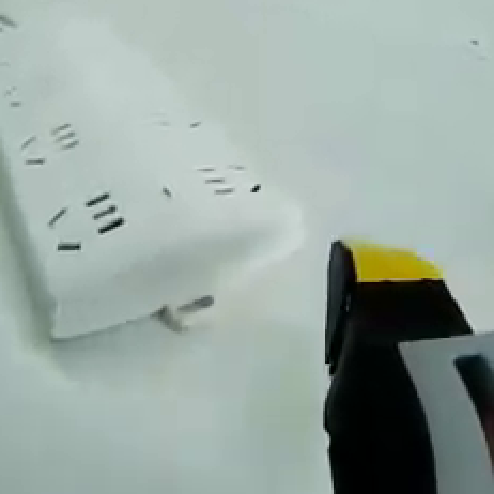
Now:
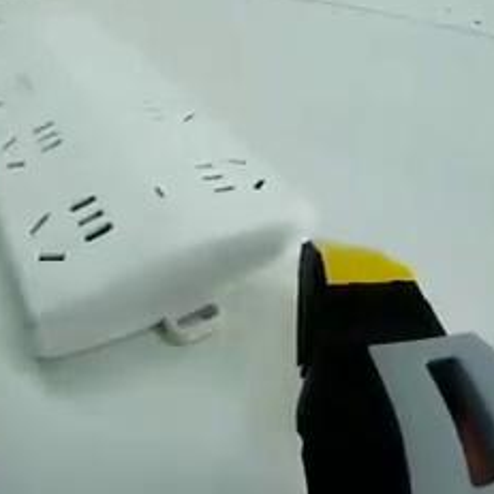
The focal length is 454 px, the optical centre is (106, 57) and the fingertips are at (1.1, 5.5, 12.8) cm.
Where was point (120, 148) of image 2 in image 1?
[131, 150]
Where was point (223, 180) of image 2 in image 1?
[224, 183]
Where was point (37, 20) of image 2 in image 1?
[51, 21]
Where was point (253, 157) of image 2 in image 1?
[251, 163]
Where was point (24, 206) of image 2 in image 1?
[43, 200]
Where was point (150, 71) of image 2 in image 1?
[161, 78]
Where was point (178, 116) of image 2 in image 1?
[185, 122]
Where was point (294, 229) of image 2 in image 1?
[288, 231]
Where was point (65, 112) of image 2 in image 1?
[80, 114]
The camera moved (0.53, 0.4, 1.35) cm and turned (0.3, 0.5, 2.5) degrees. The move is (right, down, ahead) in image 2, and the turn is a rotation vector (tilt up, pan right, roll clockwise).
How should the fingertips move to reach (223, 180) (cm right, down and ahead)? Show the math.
Same point in image 1: (224, 183)
Lens distortion: small
Without the rotation = (224, 183) rotated by (-0.3, -0.5, -2.5) degrees = (225, 180)
Parallax in x = 225 - 223 = 2 px, too small to triangulate
Depth by eye ~ 13.5 cm
Right of the camera ~ 3.7 cm
Down from the camera ~ 3.9 cm
From the fingertips = (right, down, depth) - fingertips = (3.7, 3.9, 13.5) - (1.1, 5.5, 12.8) = (2.6, -1.6, 0.7) cm
Between the fingers? maybe
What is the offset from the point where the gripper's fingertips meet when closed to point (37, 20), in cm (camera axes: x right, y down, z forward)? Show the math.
Same point in image 1: (51, 21)
Lens distortion: small
Without the rotation = (51, 21) rotated by (-0.3, -0.5, -2.5) degrees = (46, 26)
Parallax in x = 46 - 37 = 9 px, too small to triangulate
Depth by eye ~ 27.1 cm
Right of the camera = (x - centre x) * depth / focal length = (37 - 106) * 27.1 / 454 = -4.1 cm
Down from the camera = (y - centre y) * depth / focal length = (20 - 57) * 27.1 / 454 = -2.2 cm
From the fingertips = (right, down, depth) - fingertips = (-4.1, -2.2, 27.1) - (1.1, 5.5, 12.8) = (-5.2, -7.7, 14.3) cm
Between the fingers? no
